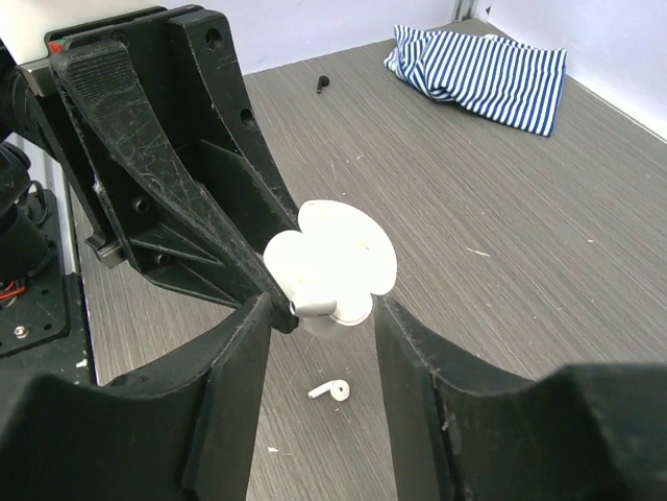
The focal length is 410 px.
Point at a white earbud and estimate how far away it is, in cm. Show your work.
Location: (332, 388)
Edges: (311, 390), (349, 390)
Span in pixels = 349 - 311 = 38 px
Real span ≈ 3.1 cm
Distance from the camera = focal length × real span / span in pixels = 410 × 3.1 / 38 = 33.4 cm
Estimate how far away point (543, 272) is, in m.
0.404
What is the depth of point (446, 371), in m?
0.079
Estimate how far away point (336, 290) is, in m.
0.152
